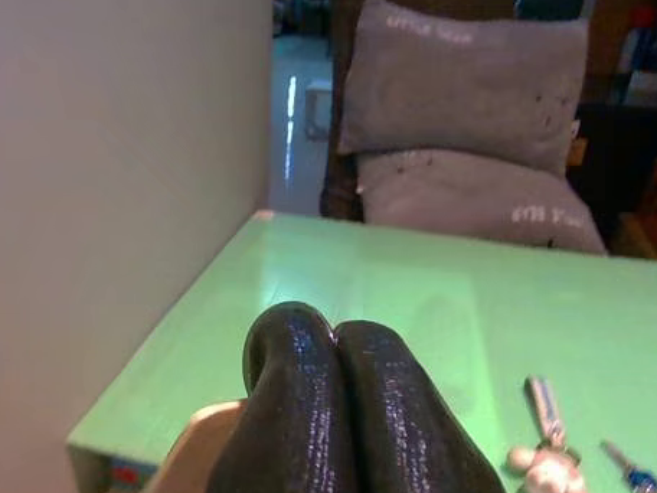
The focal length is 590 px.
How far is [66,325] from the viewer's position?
0.367 m

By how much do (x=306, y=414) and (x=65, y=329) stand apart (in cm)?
34.5

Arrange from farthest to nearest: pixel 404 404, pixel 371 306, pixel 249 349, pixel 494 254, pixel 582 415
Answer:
pixel 494 254 → pixel 371 306 → pixel 582 415 → pixel 249 349 → pixel 404 404

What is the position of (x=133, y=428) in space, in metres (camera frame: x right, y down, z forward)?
(-0.139, 0.130, 0.401)

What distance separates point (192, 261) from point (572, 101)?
2.483 ft

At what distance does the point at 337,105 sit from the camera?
3.379 feet

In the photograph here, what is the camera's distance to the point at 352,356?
0.274 feet

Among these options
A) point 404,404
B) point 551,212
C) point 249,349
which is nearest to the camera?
point 404,404

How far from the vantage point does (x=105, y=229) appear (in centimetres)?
40.3

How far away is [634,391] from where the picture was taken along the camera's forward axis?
498 millimetres

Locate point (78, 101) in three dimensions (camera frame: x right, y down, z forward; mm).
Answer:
(-152, -88, 352)

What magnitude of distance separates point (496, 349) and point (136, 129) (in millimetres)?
360

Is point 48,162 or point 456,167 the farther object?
point 456,167

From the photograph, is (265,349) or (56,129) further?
(56,129)

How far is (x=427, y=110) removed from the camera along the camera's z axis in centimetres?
98.3

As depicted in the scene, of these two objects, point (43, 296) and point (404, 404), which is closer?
point (404, 404)

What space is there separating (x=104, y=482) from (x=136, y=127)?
0.260 metres

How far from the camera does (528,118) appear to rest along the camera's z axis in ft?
3.314

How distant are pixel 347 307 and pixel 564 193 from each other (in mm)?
612

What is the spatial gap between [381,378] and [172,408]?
385 millimetres

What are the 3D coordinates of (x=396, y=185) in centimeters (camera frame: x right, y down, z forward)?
(11.2, -9.9, 98.7)

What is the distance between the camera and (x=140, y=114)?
16.95 inches

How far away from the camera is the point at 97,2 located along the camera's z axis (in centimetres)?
35.8
